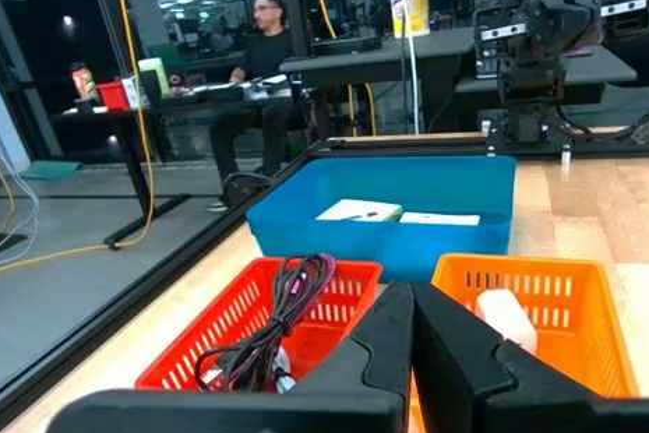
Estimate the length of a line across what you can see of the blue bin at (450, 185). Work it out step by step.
Real size ≈ 29.2 cm
Edges: (247, 219), (511, 219)
Size in pixels = 511 - 247 = 264 px
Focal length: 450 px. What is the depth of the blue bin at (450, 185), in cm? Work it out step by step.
Depth = focal length · real size / size in pixels = 450 · 29.2 / 264 = 49.8 cm
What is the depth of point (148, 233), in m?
2.802
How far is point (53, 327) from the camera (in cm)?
196.3
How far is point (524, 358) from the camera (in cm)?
6.7
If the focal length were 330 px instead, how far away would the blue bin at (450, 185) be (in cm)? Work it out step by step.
Depth = focal length · real size / size in pixels = 330 · 29.2 / 264 = 36.5 cm
